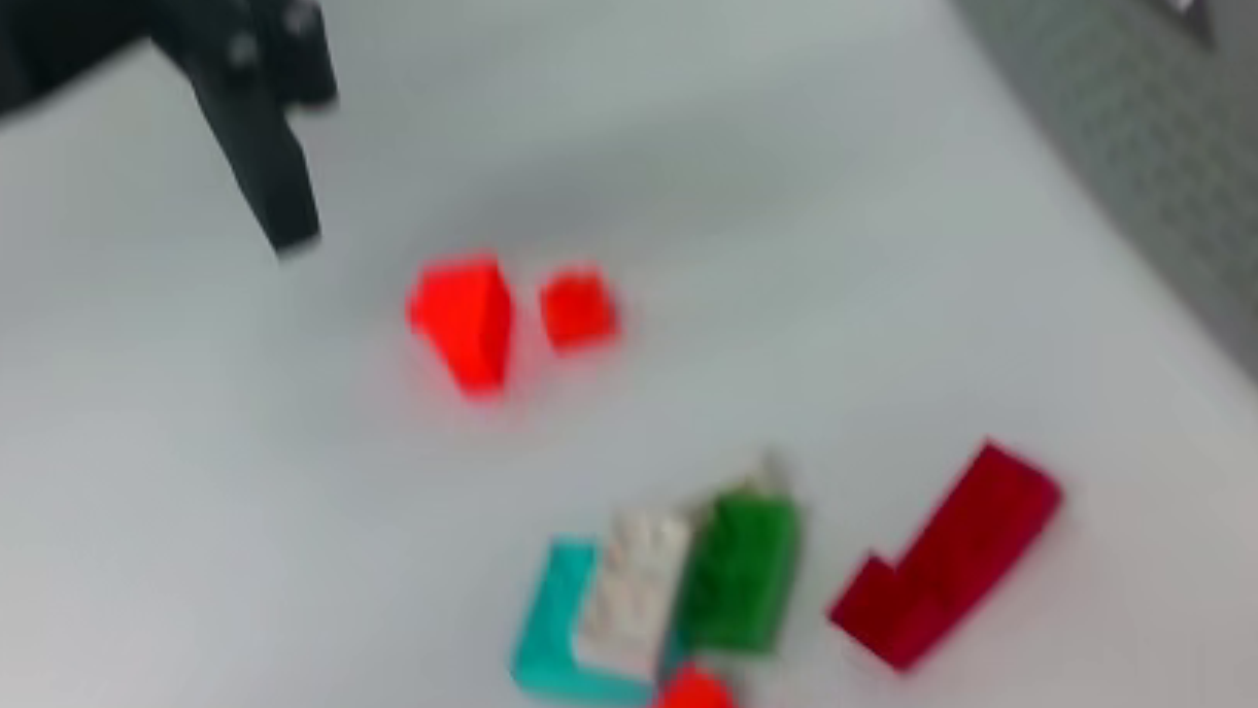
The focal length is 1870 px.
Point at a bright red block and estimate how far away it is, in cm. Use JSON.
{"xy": [459, 307], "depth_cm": 43.5}
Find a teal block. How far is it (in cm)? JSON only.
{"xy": [548, 672], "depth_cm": 36.2}
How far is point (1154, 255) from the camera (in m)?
0.376
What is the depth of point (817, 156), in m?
0.456
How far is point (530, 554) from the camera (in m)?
0.399
